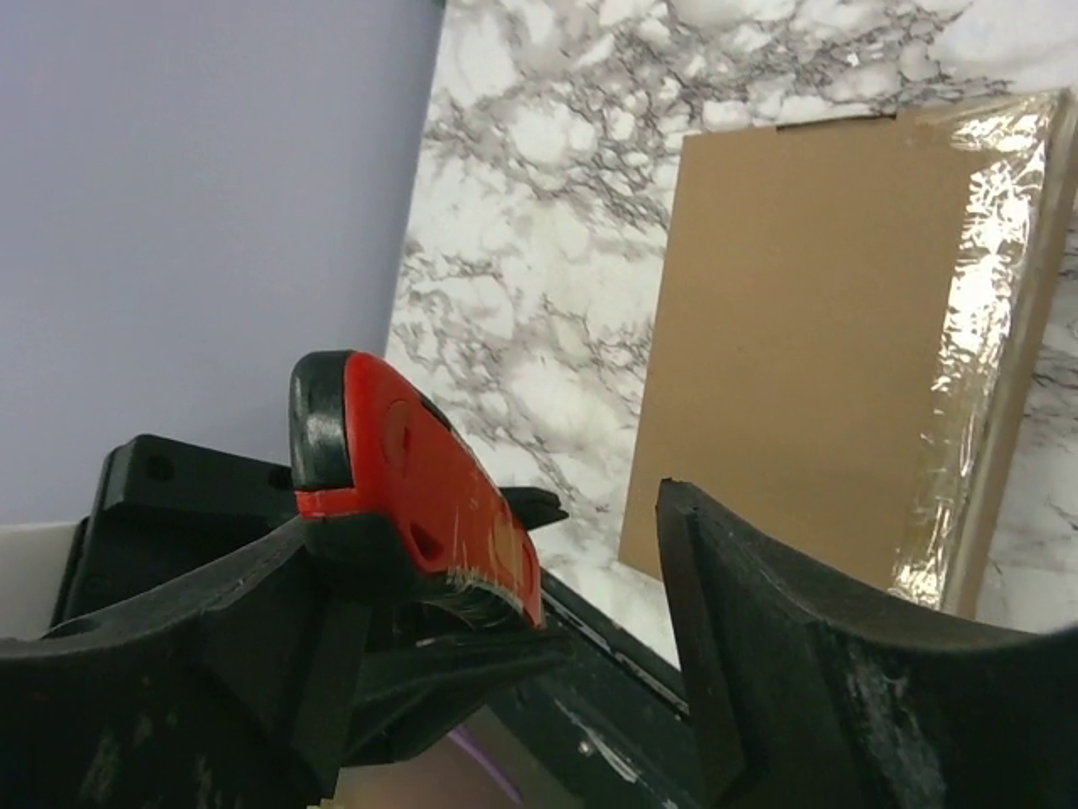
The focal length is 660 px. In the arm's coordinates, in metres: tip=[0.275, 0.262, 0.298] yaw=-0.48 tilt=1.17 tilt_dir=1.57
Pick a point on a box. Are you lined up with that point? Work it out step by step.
Box: pixel (863, 268)
Where the gripper would land, going straight down: (518, 495)
Error right in the picture ≈ -0.007 m (as if seen from straight overhead; perspective puts the point's pixel right of the landing spot)
Error up in the picture ≈ 0.096 m
Picture right, in the arm's axes = (cos(yaw), sin(yaw)) = (cos(-0.48), sin(-0.48)) = (0.887, -0.462)
Picture up, in the arm's axes = (-sin(yaw), cos(yaw)) = (0.462, 0.887)
Move = error right * picture right + error up * picture up = -0.007 * (0.887, -0.462) + 0.096 * (0.462, 0.887) = (0.038, 0.088) m
Goal = tip + move = (0.275, 0.262) + (0.038, 0.088) = (0.313, 0.350) m
Distance to move = sqrt(0.038^2 + 0.088^2) = 0.096 m
Lined up (within 0.02 m)? 0.096 >= 0.02, so no
